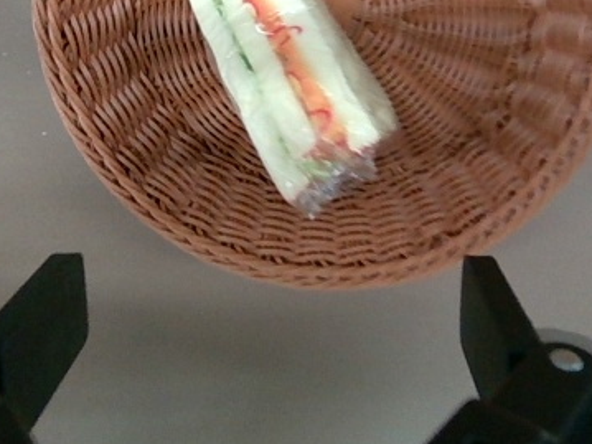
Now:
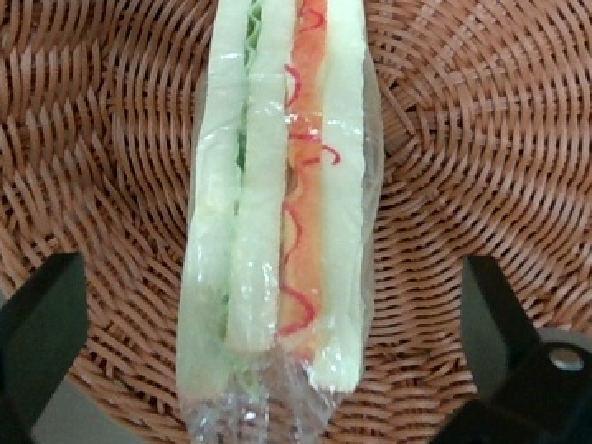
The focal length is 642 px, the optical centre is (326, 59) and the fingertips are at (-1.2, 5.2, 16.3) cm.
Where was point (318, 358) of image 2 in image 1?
[347, 133]
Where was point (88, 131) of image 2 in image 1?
[173, 131]
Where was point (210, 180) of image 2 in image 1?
[239, 88]
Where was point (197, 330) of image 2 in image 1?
[274, 161]
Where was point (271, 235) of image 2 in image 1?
[286, 92]
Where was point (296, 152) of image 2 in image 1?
[275, 42]
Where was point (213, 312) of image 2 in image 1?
[277, 147]
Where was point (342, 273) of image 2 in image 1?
[333, 84]
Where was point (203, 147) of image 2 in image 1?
[225, 76]
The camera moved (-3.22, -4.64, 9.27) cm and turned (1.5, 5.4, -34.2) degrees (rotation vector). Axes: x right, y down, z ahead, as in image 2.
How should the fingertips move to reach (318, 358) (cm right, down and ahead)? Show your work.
In image 1: (347, 133)
Lens distortion: small
Without the rotation = (347, 133) rotated by (-1.5, -5.4, 34.2) degrees = (239, 131)
Parallax in y = 131 - 358 = -227 px
Pixels from centre = 131 - 59 = 72 px
Depth = (focal length * move down - pixels from centre * move ahead) / parallax = (642 * (-4.64) - 72 * 9.27) / (-227) = (-2978.88 - 667.44) / (-227) = -3646.32 / (-227) = 16.1 cm
Right of the camera = (x - centre x) * depth / focal length = (318 - 326) * 16.1 / 642 = -0.2 cm
Down from the camera = (y - centre y) * depth / focal length = (358 - 59) * 16.1 / 642 = 7.5 cm
Offset = (right, down, depth) - fingertips = (-0.2, 7.5, 16.1) - (-1.2, 5.2, 16.3) = (1.0, 2.3, -0.2) cm
Would closing now pinch that exact spot? no
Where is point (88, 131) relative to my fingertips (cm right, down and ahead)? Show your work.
In image 1: (173, 131)
Lens distortion: small
Without the rotation = (173, 131) rotated by (-1.5, -5.4, 34.2) degrees = (91, 30)
Parallax in y = 30 - 131 = -101 px
Pixels from centre = 30 - 59 = -29 px
Depth = (focal length * move down - pixels from centre * move ahead) / parallax = (642 * (-4.64) - (-29) * 9.27) / (-101) = (-2978.88 - (-268.83)) / (-101) = -2710.05 / (-101) = 26.8 cm
Right of the camera = (x - centre x) * depth / focal length = (88 - 326) * 26.8 / 642 = -9.9 cm
Down from the camera = (y - centre y) * depth / focal length = (131 - 59) * 26.8 / 642 = 3.0 cm
Offset = (right, down, depth) - fingertips = (-9.9, 3.0, 26.8) - (-1.2, 5.2, 16.3) = (-8.7, -2.2, 10.5) cm
Would closing now pinch that exact spot? no
